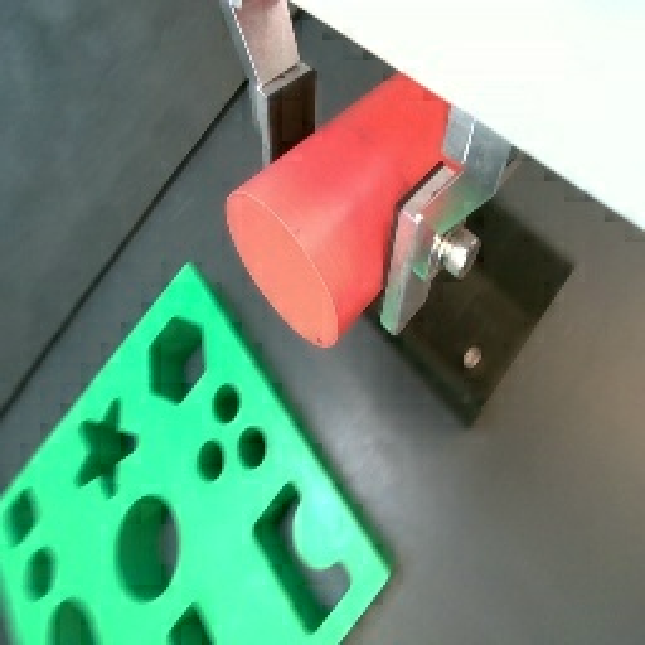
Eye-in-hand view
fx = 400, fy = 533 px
depth of the point at <535, 298>
(Unit: millimetres) A rough figure will do. -> Around 279 mm
depth of the point at <59, 404>
(Unit: millimetres) A rough figure will do. -> Around 381 mm
depth of the point at <507, 280>
(Unit: millimetres) A rough figure will do. -> Around 290 mm
depth of the point at <142, 215>
(Unit: millimetres) A rough figure will do. -> Around 400 mm
depth of the point at <520, 371>
(Unit: millimetres) A rough figure will do. -> Around 286 mm
